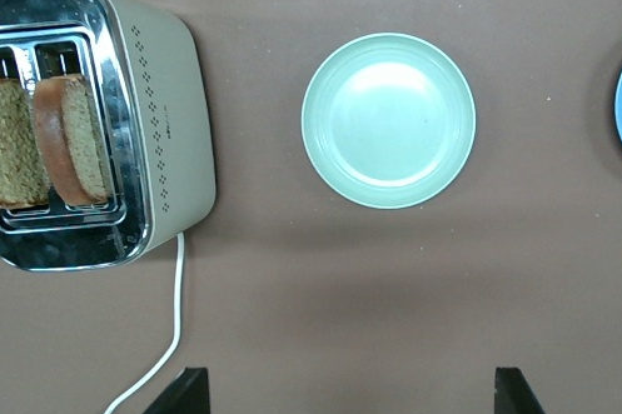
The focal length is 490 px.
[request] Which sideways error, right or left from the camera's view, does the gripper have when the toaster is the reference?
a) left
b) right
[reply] b
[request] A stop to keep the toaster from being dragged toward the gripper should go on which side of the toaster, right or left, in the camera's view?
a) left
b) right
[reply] b
